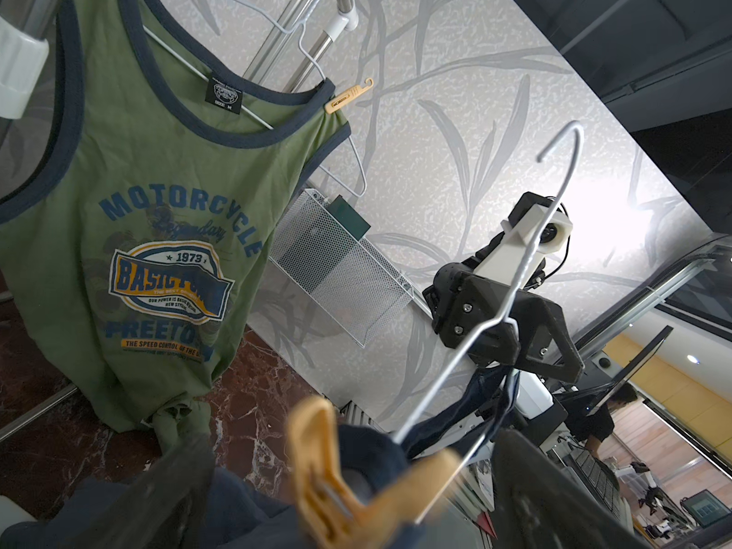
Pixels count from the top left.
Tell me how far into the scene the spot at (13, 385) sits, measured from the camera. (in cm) Approximately 37.9 cm.
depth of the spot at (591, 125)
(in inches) 28.1 in from the camera.
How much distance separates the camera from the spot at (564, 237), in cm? Close to 27.2 cm.
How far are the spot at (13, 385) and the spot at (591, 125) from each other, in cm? I get 111.5 cm.
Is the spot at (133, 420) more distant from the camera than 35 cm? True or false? true
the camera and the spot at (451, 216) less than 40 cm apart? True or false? false
